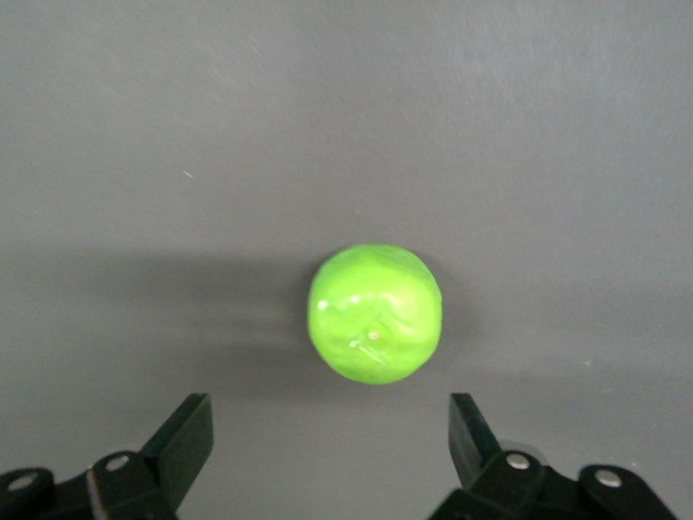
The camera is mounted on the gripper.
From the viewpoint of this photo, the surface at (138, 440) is 12.3 inches away.
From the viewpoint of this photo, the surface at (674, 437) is 11.6 inches away.
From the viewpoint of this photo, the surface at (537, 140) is 10.1 inches away.
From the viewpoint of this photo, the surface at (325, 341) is 8.7 inches away.
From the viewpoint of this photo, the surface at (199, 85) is 10.1 inches away.
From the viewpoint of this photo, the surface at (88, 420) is 12.2 inches away.
